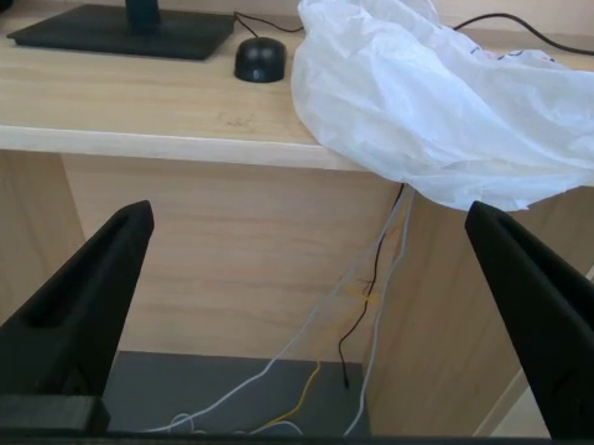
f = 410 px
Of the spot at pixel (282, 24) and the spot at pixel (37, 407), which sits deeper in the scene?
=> The spot at pixel (282, 24) is more distant.
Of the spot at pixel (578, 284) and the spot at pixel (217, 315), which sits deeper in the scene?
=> The spot at pixel (217, 315) is more distant.
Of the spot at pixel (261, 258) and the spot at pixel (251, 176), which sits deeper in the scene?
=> The spot at pixel (261, 258) is more distant.
